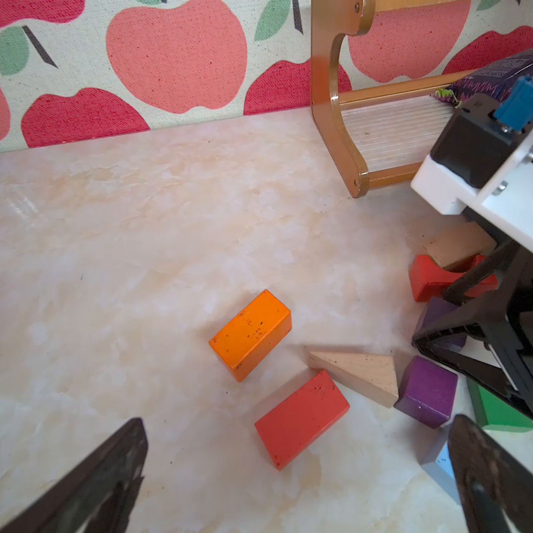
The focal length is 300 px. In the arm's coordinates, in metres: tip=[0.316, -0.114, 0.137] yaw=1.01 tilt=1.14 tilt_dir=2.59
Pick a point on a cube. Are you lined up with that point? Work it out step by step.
Cube: at (427, 387)
Going straight down, the gripper lands at: (301, 470)
Offset right in the image ≈ 0.083 m
Offset up in the image ≈ 0.038 m
Image right, in the arm's axes = (cos(yaw), sin(yaw)) = (cos(1.01), sin(1.01)) = (0.532, 0.847)
Image up, in the arm's axes = (-sin(yaw), cos(yaw)) = (-0.847, 0.532)
Move = offset right × image right + offset up × image up = 0.083 × (0.532, 0.847) + 0.038 × (-0.847, 0.532) = (0.012, 0.091) m
Target = tip + move = (0.316, -0.114) + (0.012, 0.091) = (0.328, -0.023) m
Length of the move = √(0.012² + 0.091²) = 0.092 m
Lined up (within 0.02 m)? 0.092 ≥ 0.02, so no
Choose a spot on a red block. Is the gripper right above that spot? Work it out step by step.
Red block: at (300, 419)
Going straight down, the gripper lands at: (301, 470)
Offset right in the image ≈ 0.001 m
Offset up in the image ≈ 0.025 m
Image right, in the arm's axes = (cos(yaw), sin(yaw)) = (cos(1.01), sin(1.01)) = (0.532, 0.847)
Image up, in the arm's axes = (-sin(yaw), cos(yaw)) = (-0.847, 0.532)
Move = offset right × image right + offset up × image up = 0.001 × (0.532, 0.847) + 0.025 × (-0.847, 0.532) = (-0.021, 0.014) m
Target = tip + move = (0.316, -0.114) + (-0.021, 0.014) = (0.295, -0.100) m
Length of the move = √((-0.021)² + 0.014²) = 0.025 m
Lined up (within 0.02 m)? 0.025 ≥ 0.02, so no
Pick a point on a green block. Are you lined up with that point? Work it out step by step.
Green block: at (499, 417)
Going straight down, the gripper lands at: (301, 470)
Offset right in the image ≈ 0.129 m
Offset up in the image ≈ 0.024 m
Image right, in the arm's axes = (cos(yaw), sin(yaw)) = (cos(1.01), sin(1.01)) = (0.532, 0.847)
Image up, in the arm's axes = (-sin(yaw), cos(yaw)) = (-0.847, 0.532)
Move = offset right × image right + offset up × image up = 0.129 × (0.532, 0.847) + 0.024 × (-0.847, 0.532) = (0.048, 0.122) m
Target = tip + move = (0.316, -0.114) + (0.048, 0.122) = (0.364, 0.008) m
Length of the move = √(0.048² + 0.122²) = 0.131 m
Lined up (within 0.02 m)? 0.131 ≥ 0.02, so no
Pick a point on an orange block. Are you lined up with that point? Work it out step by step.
Orange block: at (247, 339)
Going straight down, the gripper lands at: (301, 470)
Offset right in the image ≈ -0.037 m
Offset up in the image ≈ 0.072 m
Image right, in the arm's axes = (cos(yaw), sin(yaw)) = (cos(1.01), sin(1.01)) = (0.532, 0.847)
Image up, in the arm's axes = (-sin(yaw), cos(yaw)) = (-0.847, 0.532)
Move = offset right × image right + offset up × image up = -0.037 × (0.532, 0.847) + 0.072 × (-0.847, 0.532) = (-0.081, 0.007) m
Target = tip + move = (0.316, -0.114) + (-0.081, 0.007) = (0.235, -0.107) m
Length of the move = √((-0.081)² + 0.007²) = 0.081 m
Lined up (within 0.02 m)? 0.081 ≥ 0.02, so no
